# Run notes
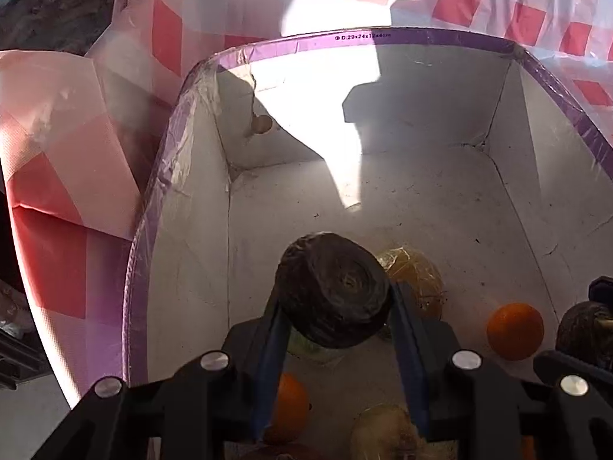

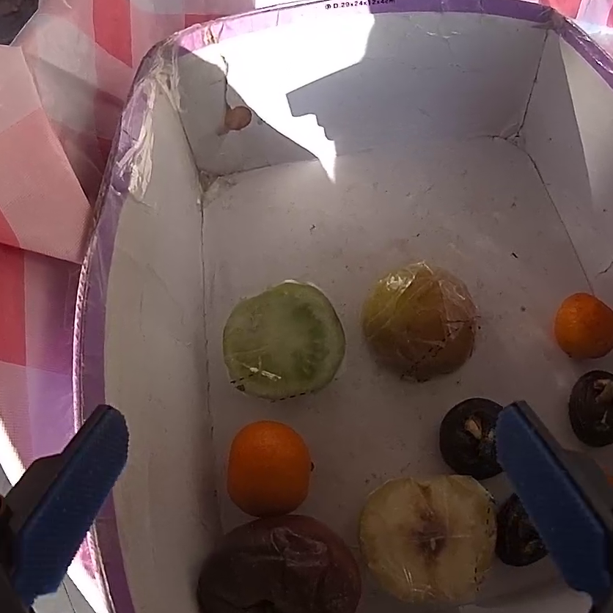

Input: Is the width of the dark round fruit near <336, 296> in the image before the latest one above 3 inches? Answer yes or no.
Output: No.
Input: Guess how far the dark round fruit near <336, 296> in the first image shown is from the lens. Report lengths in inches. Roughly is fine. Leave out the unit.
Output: 4
